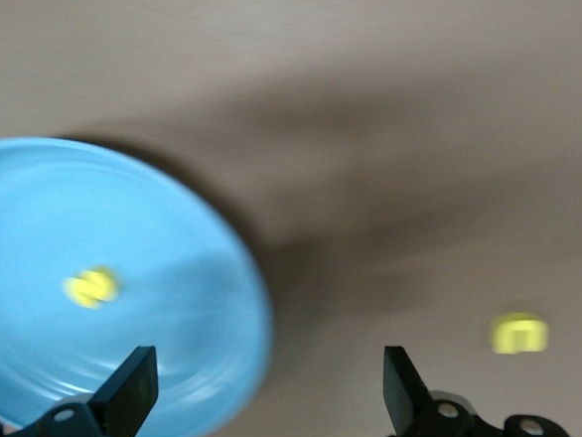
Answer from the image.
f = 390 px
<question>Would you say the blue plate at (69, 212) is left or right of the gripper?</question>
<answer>Left.</answer>
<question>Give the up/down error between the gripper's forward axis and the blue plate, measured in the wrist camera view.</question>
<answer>Up 5.7 centimetres.</answer>
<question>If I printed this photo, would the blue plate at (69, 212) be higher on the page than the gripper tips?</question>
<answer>Yes.</answer>
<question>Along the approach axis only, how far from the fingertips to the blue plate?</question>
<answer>4.1 centimetres.</answer>
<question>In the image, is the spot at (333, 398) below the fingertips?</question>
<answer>Yes.</answer>
